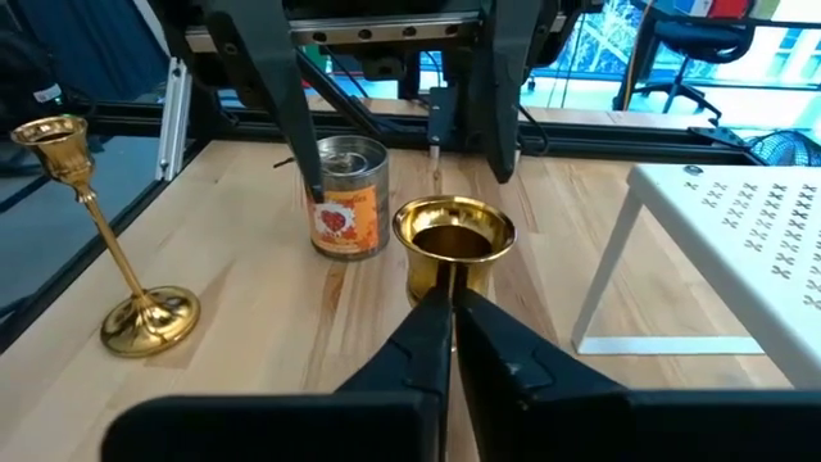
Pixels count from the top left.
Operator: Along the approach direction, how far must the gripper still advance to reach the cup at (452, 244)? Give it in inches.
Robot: 0.6
